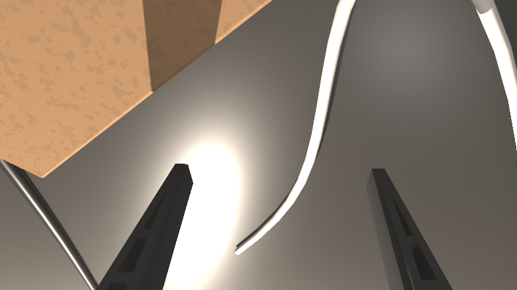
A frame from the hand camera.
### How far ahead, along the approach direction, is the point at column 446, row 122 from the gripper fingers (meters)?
About 0.028 m, forward only.

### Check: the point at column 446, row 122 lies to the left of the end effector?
nope

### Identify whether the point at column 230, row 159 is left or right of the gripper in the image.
Left, that's it.

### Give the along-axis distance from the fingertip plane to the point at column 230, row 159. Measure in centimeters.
It's 3.0 cm.

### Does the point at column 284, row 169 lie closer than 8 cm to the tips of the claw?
yep

